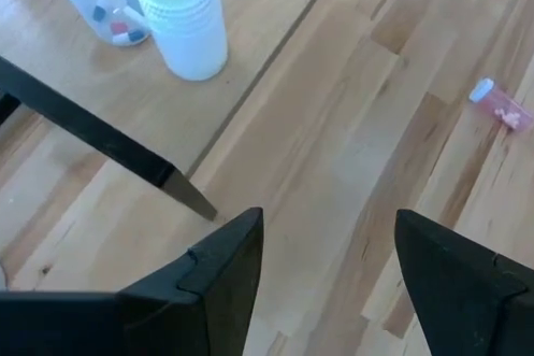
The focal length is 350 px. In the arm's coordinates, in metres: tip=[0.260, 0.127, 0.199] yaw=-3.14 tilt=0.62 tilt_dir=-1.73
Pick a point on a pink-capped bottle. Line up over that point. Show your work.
Pink-capped bottle: at (489, 97)
Spot straight below the gripper: (289, 247)
Error right in the image ≈ 0.207 m
Error up in the image ≈ 0.153 m
Image right, in the arm's axes = (cos(yaw), sin(yaw)) = (cos(-3.14), sin(-3.14)) = (-1.000, -0.002)
Image up, in the arm's axes = (-sin(yaw), cos(yaw)) = (0.002, -1.000)
Move = error right × image right + error up × image up = 0.207 × (-1.000, -0.002) + 0.153 × (0.002, -1.000) = (-0.207, -0.153) m
Target = tip + move = (0.260, 0.127) + (-0.207, -0.153) = (0.053, -0.026) m
Length of the move = √((-0.207)² + (-0.153)²) = 0.257 m
Lined up before the move (within 0.02 m)? 0.257 ≥ 0.02, so no
